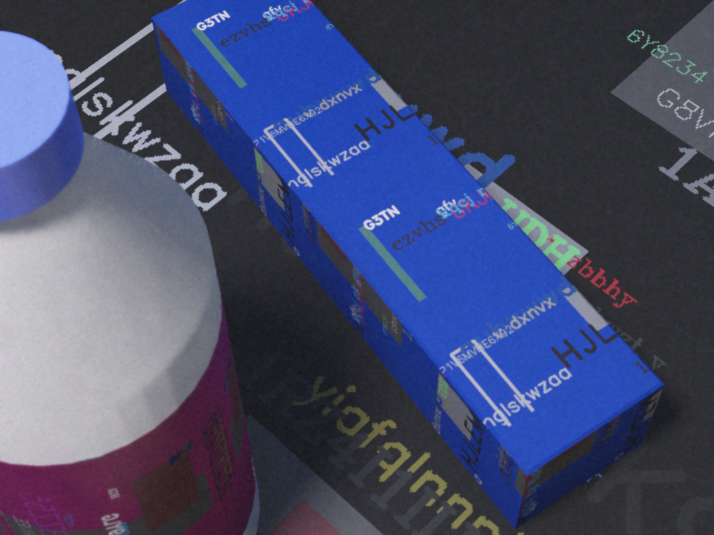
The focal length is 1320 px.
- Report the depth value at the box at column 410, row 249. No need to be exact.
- 353 millimeters.
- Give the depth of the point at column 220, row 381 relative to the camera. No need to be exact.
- 273 millimeters.
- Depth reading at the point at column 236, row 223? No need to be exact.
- 403 millimeters.
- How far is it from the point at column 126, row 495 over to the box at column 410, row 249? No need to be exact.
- 117 millimeters.
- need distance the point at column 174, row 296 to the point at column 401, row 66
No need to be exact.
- 213 millimeters.
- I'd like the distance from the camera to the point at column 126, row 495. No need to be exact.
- 268 millimeters.
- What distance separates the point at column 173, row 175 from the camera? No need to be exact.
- 413 millimeters.
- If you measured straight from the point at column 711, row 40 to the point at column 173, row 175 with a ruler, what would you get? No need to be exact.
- 184 millimeters.
